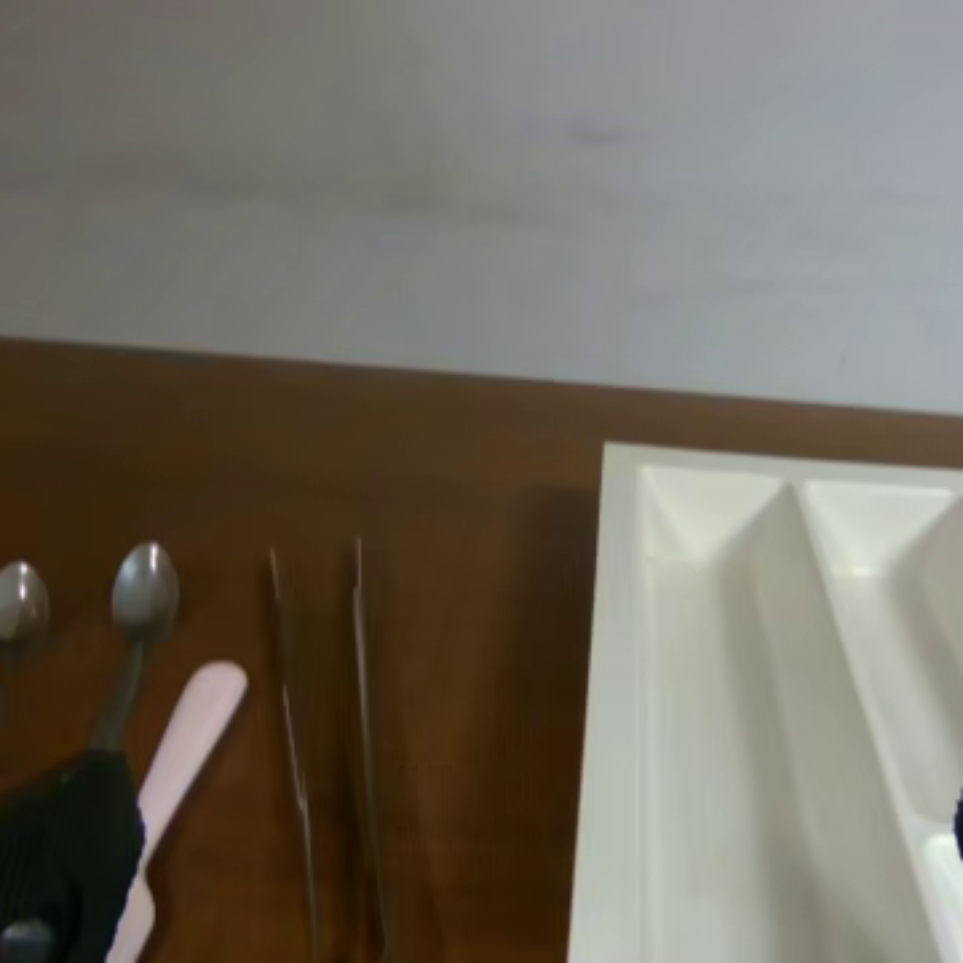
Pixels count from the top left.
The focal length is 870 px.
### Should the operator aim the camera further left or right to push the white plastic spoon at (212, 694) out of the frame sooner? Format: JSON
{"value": "right"}

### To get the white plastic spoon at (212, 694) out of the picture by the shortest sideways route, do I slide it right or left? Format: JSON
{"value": "left"}

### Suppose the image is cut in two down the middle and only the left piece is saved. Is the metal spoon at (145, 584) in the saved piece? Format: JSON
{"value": "yes"}

